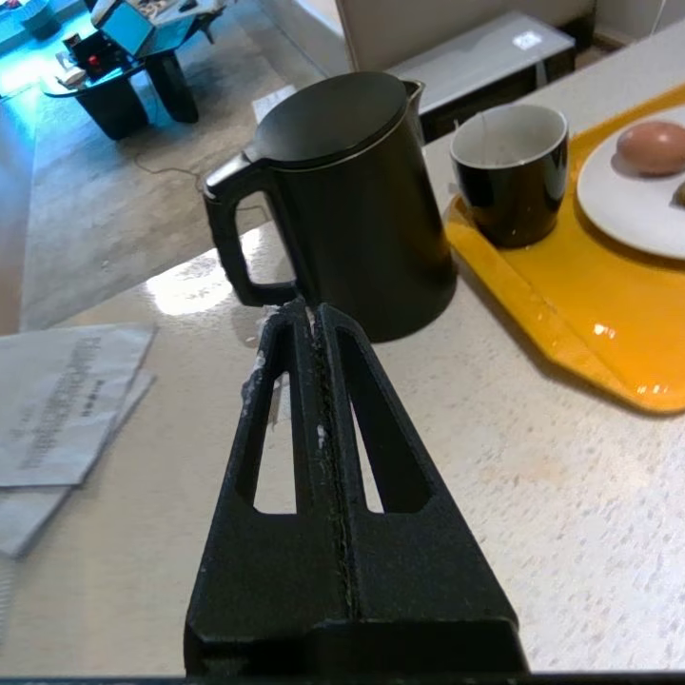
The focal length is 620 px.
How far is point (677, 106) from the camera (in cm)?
59.1
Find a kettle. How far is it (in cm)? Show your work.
Pixel: (347, 201)
Opposite edges: (212, 238), (433, 194)
Size in the image = √((433 - 212)² + (238 - 194)²) = 225 px
True size ≈ 17.6 cm
Depth = focal length · true size / size in the image = 620 · 17.6 / 225 = 48.5 cm
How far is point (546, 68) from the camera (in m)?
1.721
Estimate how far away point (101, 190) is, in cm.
294.9
